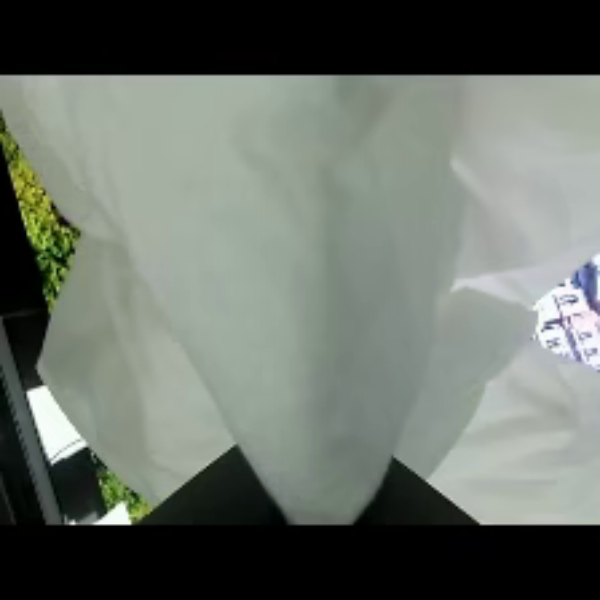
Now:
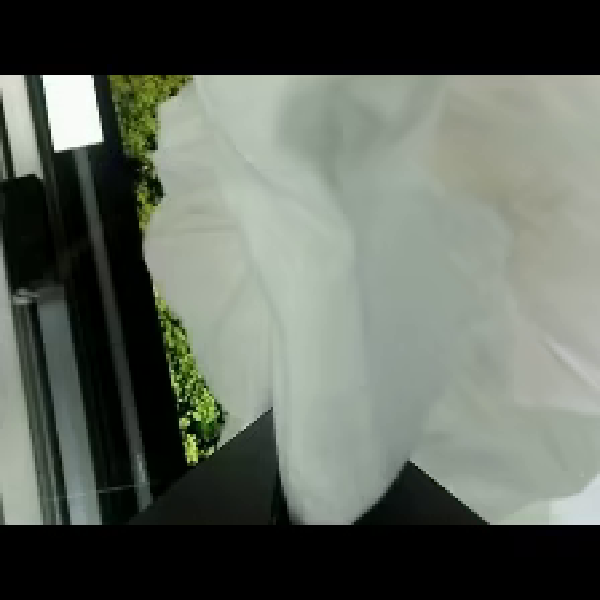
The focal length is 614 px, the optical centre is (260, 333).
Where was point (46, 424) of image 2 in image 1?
out of view
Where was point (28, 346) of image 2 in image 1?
out of view
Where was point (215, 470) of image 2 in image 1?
on the gripper
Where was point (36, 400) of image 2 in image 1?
out of view
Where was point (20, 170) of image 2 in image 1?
out of view
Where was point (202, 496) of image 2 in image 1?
on the gripper
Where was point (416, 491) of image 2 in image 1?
on the gripper
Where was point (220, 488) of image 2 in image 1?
on the gripper
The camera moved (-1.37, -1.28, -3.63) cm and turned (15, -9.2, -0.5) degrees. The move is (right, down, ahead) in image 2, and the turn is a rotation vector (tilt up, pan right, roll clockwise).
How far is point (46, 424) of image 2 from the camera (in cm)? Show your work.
Same point in image 1: out of view, so can't triangulate
Depth by eye ~ 48.6 cm
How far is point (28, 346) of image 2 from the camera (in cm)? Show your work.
Same point in image 1: out of view, so can't triangulate
Depth by eye ~ 49.7 cm
